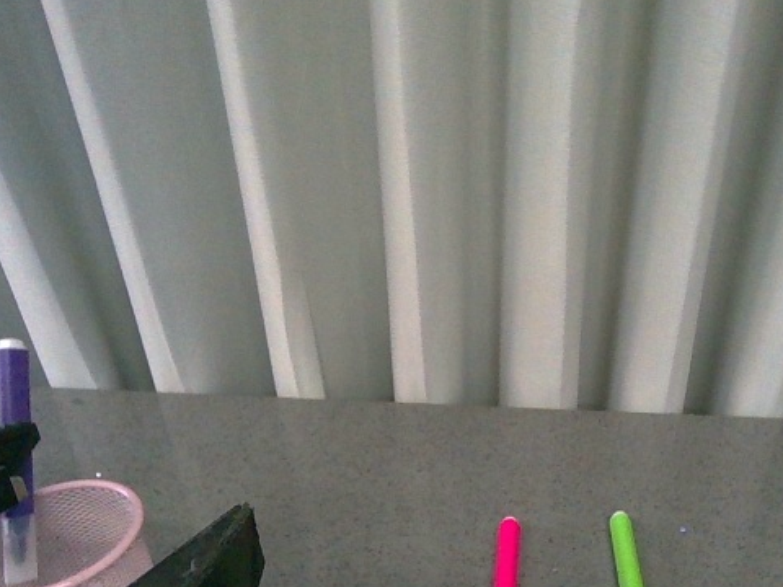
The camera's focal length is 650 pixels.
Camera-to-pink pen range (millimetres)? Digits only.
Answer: 442
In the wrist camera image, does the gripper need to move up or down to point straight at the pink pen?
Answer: down
